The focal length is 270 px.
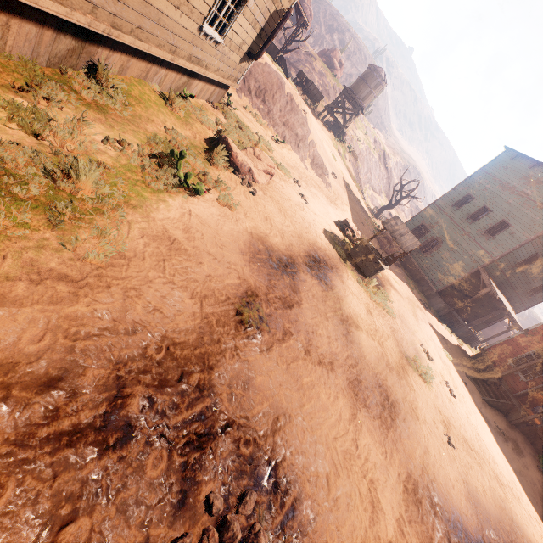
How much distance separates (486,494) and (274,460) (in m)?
7.01

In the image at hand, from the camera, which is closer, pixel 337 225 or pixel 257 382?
pixel 257 382

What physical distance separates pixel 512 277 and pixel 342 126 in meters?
19.6

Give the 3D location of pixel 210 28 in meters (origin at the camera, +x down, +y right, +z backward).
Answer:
(-6.11, -1.52, -6.82)

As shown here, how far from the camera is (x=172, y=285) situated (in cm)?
352

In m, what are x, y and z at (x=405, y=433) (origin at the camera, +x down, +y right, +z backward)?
(3.26, 2.71, -5.47)

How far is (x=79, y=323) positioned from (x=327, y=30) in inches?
3259

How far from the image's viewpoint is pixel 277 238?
6973mm

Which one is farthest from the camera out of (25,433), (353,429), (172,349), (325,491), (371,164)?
(371,164)

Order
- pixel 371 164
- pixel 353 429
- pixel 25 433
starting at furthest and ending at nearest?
pixel 371 164
pixel 353 429
pixel 25 433

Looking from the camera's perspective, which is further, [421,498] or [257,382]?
[421,498]

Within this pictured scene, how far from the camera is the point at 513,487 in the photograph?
8328 millimetres

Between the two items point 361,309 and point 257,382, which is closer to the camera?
point 257,382

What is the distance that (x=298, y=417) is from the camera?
3.71m

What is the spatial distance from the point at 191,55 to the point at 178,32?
1079 mm

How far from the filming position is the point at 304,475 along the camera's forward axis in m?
3.20

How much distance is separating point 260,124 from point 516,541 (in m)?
17.8

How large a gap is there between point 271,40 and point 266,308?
31.2ft

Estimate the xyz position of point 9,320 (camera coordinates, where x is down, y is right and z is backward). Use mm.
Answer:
(380, -2039, -2115)

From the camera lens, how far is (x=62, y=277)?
260cm

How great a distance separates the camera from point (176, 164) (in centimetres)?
498

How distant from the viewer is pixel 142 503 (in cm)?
203

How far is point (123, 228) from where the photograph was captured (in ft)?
11.5
